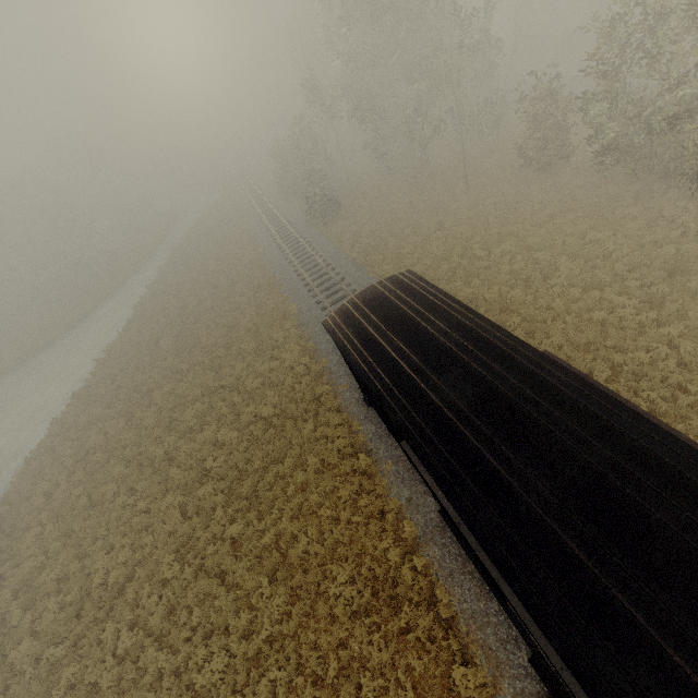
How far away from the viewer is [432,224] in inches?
958

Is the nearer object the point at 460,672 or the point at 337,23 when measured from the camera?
the point at 460,672

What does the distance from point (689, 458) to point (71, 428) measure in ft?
101

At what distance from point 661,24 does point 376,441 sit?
21.2m

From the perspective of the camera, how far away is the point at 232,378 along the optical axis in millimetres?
19953

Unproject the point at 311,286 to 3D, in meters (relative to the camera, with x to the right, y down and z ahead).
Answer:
(-2.58, -4.30, 23.95)

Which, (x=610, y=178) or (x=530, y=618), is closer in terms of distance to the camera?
(x=530, y=618)

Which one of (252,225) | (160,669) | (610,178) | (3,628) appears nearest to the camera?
(160,669)

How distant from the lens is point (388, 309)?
1015 centimetres

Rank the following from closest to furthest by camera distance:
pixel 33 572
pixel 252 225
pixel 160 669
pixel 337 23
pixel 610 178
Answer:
pixel 160 669 < pixel 33 572 < pixel 610 178 < pixel 337 23 < pixel 252 225

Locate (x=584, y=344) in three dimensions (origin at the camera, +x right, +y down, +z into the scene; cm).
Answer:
(904, -19, 1343)

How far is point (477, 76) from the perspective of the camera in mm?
27281

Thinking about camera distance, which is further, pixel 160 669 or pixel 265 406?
pixel 265 406

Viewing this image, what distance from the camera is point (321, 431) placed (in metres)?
14.9

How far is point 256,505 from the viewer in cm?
1360

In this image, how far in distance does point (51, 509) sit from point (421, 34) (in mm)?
34410

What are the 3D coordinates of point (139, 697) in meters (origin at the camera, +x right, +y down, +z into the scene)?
(-6.34, 10.51, 10.53)

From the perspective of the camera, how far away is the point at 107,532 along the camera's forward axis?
1584 centimetres

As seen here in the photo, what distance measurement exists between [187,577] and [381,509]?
7440 mm

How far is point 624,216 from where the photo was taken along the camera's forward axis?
17594 millimetres

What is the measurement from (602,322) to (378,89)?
90.7ft
